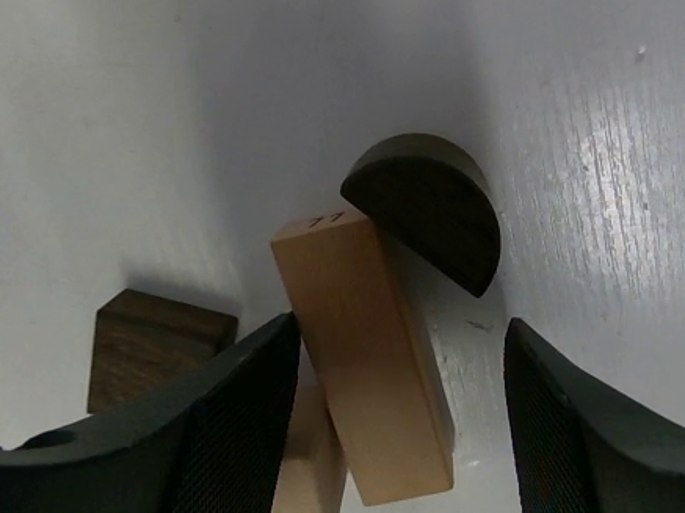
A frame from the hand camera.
### If the gripper and the dark brown block at column 151, row 338 were listed in the camera's left-to-right order, would the dark brown block at column 151, row 338 come first?
yes

### Which way would you flick the long tan block at column 373, row 366, left or right from the camera's view, to shrink its gap to the dark brown block at column 151, row 338?
left

